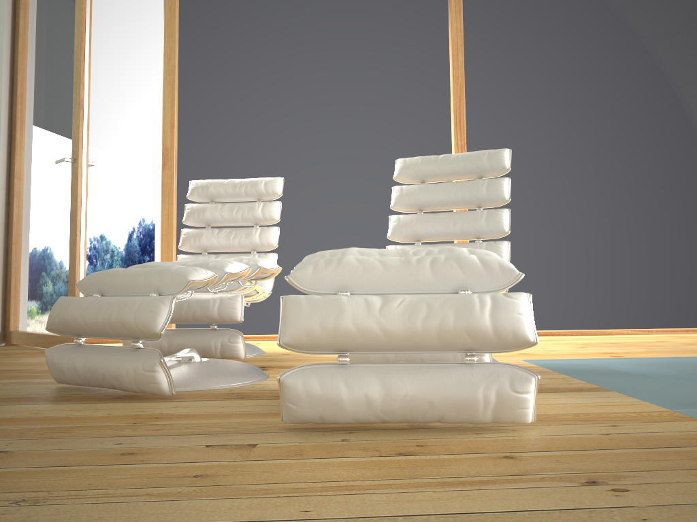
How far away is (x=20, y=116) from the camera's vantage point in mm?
3728

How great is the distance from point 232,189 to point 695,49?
3.27m

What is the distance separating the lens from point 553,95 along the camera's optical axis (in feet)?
13.3

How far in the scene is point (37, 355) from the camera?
3068 millimetres

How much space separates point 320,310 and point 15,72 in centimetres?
341

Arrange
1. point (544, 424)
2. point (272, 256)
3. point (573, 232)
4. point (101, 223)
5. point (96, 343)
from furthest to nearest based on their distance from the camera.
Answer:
point (101, 223) > point (573, 232) > point (96, 343) > point (272, 256) > point (544, 424)

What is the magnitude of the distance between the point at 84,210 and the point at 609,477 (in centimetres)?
288

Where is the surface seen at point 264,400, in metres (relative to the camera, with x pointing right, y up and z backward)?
(-0.24, -0.45, -1.71)

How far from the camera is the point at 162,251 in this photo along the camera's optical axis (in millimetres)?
3785

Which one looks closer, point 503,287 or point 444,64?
point 503,287

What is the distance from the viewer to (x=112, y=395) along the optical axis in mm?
1824

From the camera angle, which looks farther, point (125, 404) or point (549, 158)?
point (549, 158)

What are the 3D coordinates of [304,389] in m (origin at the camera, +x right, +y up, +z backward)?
(-0.09, -0.32, -1.30)

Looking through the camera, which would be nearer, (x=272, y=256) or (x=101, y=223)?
(x=272, y=256)

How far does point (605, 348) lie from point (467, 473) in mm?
2348

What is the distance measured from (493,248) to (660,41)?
2547 millimetres

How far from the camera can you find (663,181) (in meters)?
4.04

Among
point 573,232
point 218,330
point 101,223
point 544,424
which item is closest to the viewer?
point 544,424

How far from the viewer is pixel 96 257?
83.2 feet

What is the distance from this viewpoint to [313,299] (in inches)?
53.0

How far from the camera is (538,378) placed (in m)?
1.29

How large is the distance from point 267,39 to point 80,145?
1441 millimetres

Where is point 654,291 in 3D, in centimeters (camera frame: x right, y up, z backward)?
(202, -32, -398)
